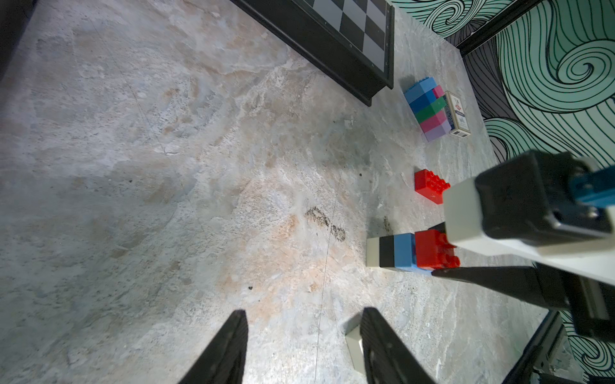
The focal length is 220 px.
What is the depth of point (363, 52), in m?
0.286
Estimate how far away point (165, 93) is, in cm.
18.1
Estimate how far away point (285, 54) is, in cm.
26.6
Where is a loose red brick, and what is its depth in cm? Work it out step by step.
Location: (430, 184)
Endpoints: (423, 196), (436, 175)
Apparent size = √((436 - 423)² + (196 - 175)²) = 25 px
True size ≈ 3.7 cm
Distance from the camera = focal length · true size / apparent size = 220 · 3.7 / 25 = 32.6 cm
